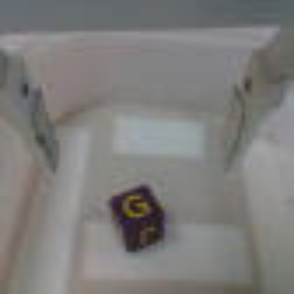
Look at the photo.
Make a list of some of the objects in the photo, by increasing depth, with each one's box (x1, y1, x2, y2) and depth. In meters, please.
- purple letter cube: [108, 186, 164, 252]; 0.291 m
- white plastic bin: [4, 28, 294, 294]; 0.416 m

